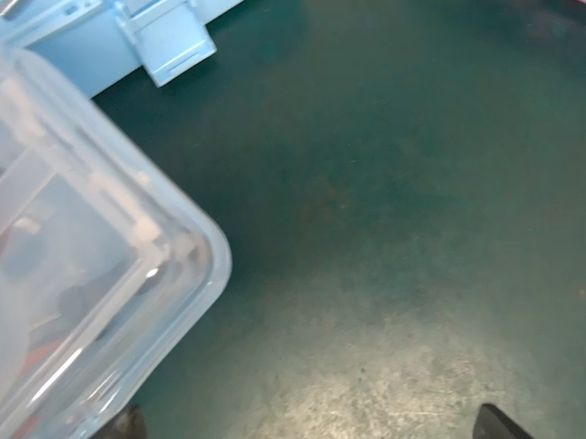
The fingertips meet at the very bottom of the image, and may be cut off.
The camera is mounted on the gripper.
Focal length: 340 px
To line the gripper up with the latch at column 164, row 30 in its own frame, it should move 4 inches left and 4 inches up.
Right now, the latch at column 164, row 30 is 9 inches from the gripper tips.
